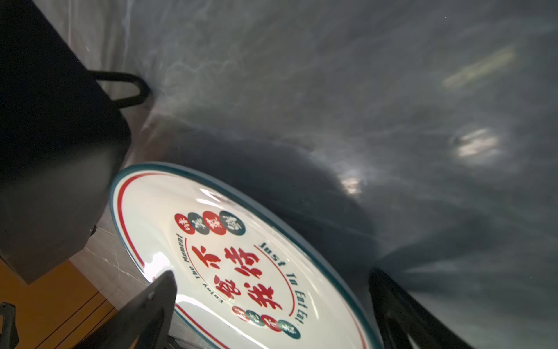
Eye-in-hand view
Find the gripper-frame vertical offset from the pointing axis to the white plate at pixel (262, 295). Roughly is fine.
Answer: Down 0.05 m.
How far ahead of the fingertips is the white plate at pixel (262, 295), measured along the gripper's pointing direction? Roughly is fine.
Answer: ~0.03 m.
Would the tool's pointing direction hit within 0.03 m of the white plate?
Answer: No.
